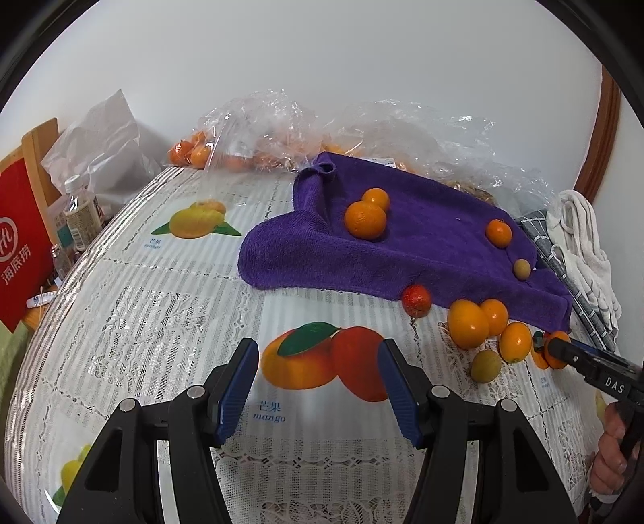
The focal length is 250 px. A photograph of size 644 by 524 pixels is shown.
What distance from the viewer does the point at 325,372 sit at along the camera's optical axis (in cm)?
13.6

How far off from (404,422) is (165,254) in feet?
0.659

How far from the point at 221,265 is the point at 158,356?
0.085 meters

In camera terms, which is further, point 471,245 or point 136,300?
point 471,245

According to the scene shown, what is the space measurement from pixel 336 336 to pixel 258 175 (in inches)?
9.26

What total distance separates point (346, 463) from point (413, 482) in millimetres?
41

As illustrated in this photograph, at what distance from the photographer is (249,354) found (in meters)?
0.100

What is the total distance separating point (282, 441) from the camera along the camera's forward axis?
0.343ft

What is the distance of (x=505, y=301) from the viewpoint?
0.591 feet

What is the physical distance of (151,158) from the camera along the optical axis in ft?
1.168

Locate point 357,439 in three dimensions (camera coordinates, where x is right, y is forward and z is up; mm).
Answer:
(21, 110, -84)

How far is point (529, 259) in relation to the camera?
0.256 metres

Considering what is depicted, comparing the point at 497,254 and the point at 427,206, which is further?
the point at 427,206

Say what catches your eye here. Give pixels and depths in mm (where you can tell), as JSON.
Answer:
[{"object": "red sign", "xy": [20, 250]}, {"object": "purple towel", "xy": [403, 246]}, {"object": "red fruit", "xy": [417, 300], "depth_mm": 166}]

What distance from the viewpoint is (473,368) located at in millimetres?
140

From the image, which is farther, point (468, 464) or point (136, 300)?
point (136, 300)

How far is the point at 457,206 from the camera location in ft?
1.060

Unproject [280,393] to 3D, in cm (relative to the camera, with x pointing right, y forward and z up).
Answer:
(-2.0, 12.3, -6.1)
